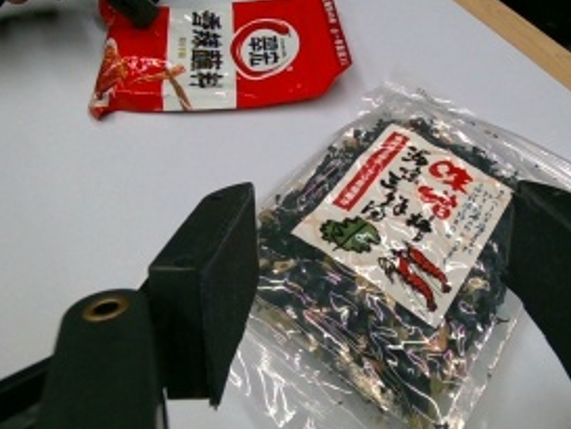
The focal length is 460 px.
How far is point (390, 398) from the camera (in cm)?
22.8
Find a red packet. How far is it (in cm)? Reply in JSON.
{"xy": [247, 53], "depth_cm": 41.4}
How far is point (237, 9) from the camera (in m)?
0.453
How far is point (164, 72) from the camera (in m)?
0.380
